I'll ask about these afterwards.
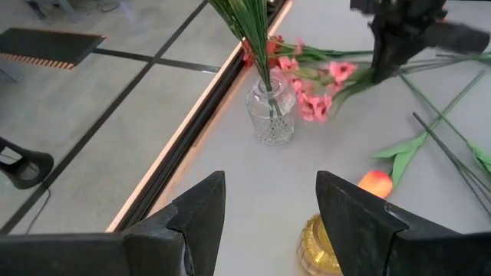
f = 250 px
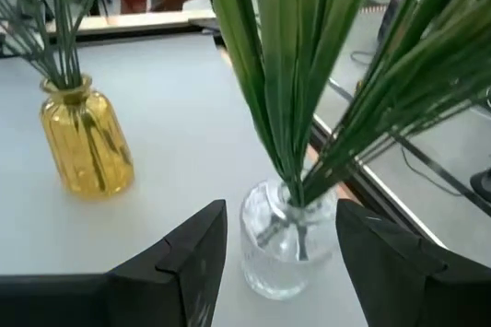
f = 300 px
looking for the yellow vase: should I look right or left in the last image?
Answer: left
